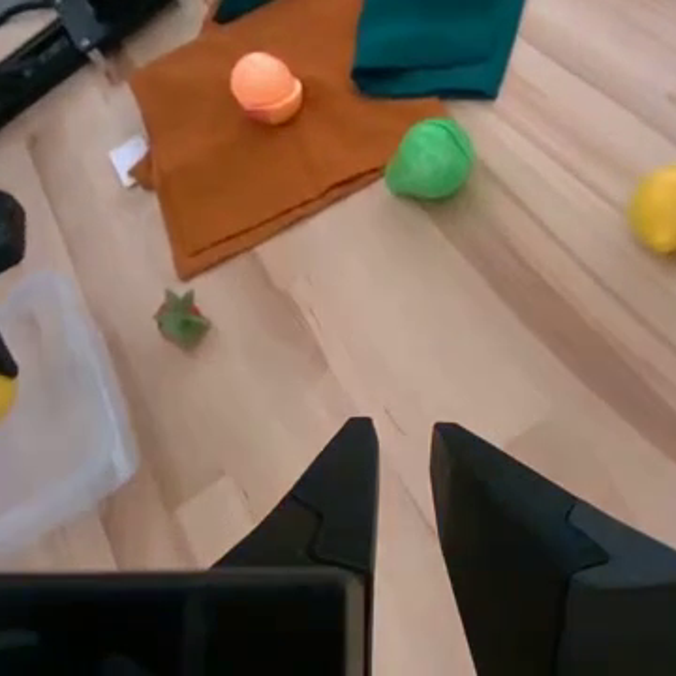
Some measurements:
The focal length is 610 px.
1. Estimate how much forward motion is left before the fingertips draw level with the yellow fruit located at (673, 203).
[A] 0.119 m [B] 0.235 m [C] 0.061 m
B
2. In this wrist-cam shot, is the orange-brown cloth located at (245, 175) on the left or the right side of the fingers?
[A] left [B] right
A
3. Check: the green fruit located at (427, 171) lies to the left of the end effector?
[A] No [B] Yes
A
